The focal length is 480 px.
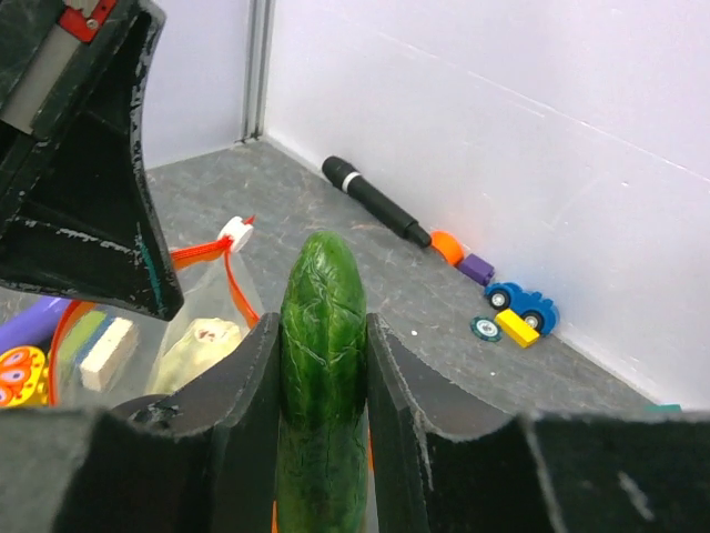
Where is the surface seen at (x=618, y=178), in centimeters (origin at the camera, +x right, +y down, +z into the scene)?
(28.6, -9.6, 53.5)

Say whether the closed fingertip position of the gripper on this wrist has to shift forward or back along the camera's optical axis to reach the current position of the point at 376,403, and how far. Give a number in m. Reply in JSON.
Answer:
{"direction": "back", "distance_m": 0.047}

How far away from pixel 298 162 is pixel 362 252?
247 mm

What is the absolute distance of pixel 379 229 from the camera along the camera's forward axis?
716mm

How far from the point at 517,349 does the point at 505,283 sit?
0.333 feet

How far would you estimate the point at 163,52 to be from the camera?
2.314 feet

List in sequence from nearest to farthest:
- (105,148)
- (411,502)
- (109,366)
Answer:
(411,502)
(105,148)
(109,366)

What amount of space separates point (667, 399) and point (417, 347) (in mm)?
300

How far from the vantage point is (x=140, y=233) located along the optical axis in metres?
0.176

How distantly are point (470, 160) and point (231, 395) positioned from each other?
613 millimetres

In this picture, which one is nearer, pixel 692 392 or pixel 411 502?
pixel 411 502

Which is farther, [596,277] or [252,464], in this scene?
[596,277]

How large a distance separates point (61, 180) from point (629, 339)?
62.1cm

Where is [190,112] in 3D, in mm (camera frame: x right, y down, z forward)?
(-280, -261, 799)

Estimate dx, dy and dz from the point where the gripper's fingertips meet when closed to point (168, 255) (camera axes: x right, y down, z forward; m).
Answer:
(-0.066, -0.021, 0.039)

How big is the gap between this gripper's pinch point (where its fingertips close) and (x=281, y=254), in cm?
48.5

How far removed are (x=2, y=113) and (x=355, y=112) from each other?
2.185 feet

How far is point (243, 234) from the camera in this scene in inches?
7.98

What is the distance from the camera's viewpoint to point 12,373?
386mm

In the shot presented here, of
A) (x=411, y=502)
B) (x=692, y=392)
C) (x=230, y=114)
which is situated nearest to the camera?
(x=411, y=502)

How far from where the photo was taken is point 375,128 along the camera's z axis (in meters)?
0.731

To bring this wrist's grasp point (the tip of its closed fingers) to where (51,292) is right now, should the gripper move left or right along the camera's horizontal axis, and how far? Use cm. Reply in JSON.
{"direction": "left", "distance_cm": 9.6}

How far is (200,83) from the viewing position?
78.0cm

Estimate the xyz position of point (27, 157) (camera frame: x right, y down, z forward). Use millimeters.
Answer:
(-93, -31, 130)

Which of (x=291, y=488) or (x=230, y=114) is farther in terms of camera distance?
(x=230, y=114)

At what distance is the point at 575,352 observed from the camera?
0.603m

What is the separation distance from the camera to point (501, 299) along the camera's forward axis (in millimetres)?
626
